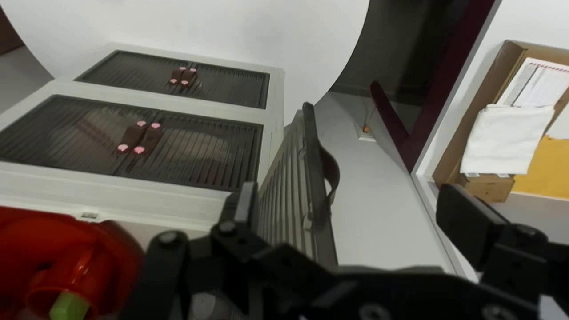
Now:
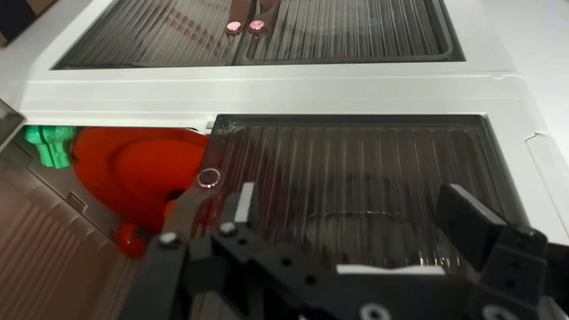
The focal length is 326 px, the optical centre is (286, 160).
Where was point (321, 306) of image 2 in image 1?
on the gripper
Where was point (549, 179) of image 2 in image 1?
hidden
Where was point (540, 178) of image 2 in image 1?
hidden
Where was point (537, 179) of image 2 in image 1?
hidden
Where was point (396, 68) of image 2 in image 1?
[216, 192]
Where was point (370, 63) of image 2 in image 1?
[202, 187]
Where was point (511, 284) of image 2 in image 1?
on the gripper
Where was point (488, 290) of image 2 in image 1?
on the gripper
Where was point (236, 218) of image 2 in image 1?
on the gripper
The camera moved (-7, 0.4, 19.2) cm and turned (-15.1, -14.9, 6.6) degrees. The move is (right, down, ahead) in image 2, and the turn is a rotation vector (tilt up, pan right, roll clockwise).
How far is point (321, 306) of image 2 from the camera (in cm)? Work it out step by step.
Same point in image 1: it moves with the camera, so can't triangulate
Estimated depth ≈ 7.5 cm
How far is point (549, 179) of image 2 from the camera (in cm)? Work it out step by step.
Same point in image 1: hidden, so can't triangulate
Estimated depth ≈ 19.2 cm
